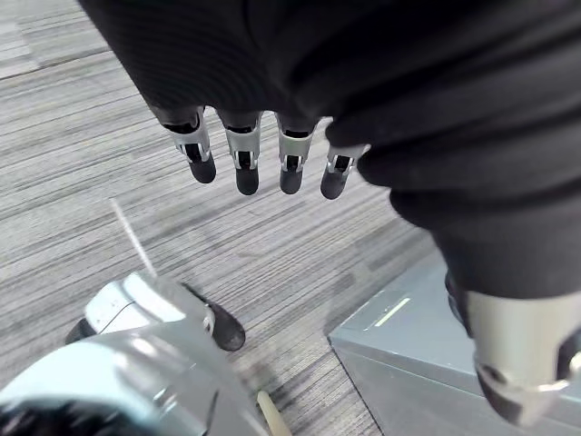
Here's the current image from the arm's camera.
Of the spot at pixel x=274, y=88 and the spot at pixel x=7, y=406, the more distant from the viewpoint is the spot at pixel x=7, y=406.
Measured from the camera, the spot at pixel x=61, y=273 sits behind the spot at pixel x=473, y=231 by 44 centimetres.
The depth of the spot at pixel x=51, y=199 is 52 centimetres.
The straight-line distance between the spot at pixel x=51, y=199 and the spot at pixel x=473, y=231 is 69 centimetres.
